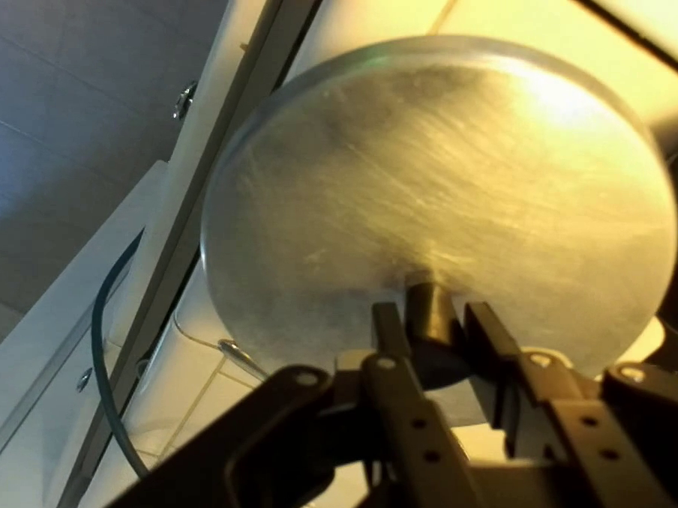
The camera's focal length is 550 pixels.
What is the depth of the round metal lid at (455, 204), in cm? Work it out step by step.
Actual span ≈ 13.8 cm
Endpoints: (204, 203), (676, 205)
Span in pixels = sqrt((676 - 204)^2 + (205 - 203)^2) = 472 px
Distance from the camera = focal length * actual span / span in pixels = 550 * 13.8 / 472 = 16.1 cm
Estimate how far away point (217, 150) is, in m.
0.33
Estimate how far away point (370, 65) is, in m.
0.14
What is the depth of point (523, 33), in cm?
20.7
